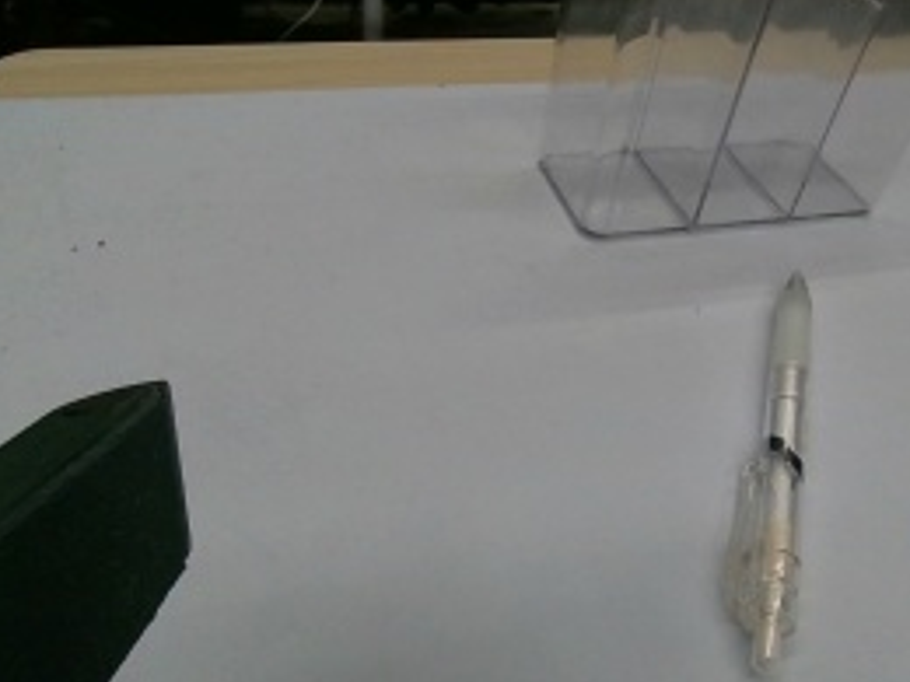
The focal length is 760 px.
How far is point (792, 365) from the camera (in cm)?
23.1
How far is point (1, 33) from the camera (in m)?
1.40
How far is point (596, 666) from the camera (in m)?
0.17
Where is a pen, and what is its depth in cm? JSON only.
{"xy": [757, 585], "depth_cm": 18.1}
